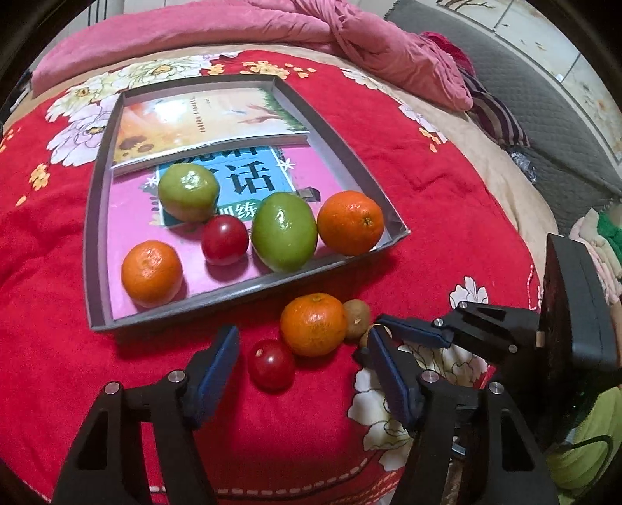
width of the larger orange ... 4.0 cm.
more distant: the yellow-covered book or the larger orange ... The yellow-covered book.
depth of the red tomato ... 12.3 cm.
